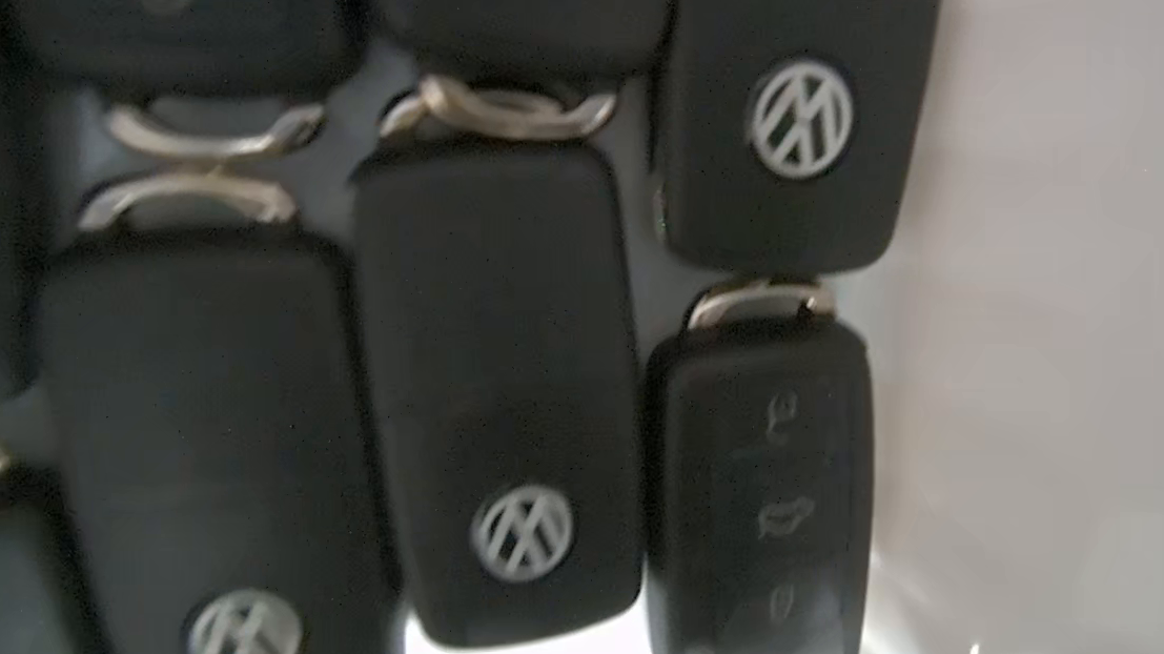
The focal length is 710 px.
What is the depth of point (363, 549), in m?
0.086
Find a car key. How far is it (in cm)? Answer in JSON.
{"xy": [757, 385], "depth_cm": 9.1}
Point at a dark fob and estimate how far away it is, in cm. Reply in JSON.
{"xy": [491, 271], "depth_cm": 8.0}
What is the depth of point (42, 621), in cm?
7.8
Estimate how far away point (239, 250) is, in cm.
7.4
